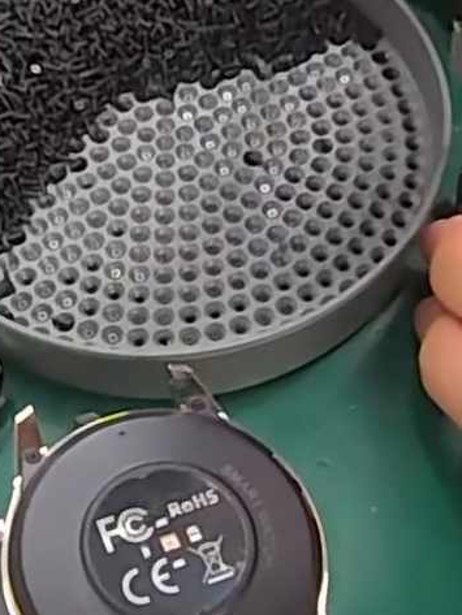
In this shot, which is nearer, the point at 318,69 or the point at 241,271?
the point at 241,271

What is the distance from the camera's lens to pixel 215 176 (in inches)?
7.53

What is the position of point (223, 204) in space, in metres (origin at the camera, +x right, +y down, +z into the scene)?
(-0.002, -0.021, 0.187)

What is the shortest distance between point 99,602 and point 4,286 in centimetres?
8.1

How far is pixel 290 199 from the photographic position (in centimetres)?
18.9

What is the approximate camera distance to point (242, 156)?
194 millimetres

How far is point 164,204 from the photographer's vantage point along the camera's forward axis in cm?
18.8

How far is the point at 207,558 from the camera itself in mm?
118

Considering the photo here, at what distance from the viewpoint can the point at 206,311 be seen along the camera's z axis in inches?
6.86

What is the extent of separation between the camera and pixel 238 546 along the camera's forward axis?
0.393ft

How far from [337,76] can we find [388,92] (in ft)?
0.039

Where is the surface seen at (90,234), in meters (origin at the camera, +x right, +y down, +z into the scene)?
(-0.029, -0.015, 0.184)

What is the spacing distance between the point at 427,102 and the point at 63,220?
82 millimetres

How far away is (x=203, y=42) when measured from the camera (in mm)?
206

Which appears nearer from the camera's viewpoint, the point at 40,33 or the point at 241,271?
the point at 241,271

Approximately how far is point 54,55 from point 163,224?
47mm

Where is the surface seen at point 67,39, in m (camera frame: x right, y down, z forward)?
(-0.036, -0.058, 0.201)

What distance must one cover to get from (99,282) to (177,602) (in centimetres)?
8.0

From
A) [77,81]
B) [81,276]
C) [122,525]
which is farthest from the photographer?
[77,81]

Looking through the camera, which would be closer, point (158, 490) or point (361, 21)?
point (158, 490)

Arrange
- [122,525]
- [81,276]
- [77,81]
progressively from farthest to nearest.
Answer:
[77,81] > [81,276] > [122,525]

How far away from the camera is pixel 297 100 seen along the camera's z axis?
0.663ft

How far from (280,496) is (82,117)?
0.346 feet
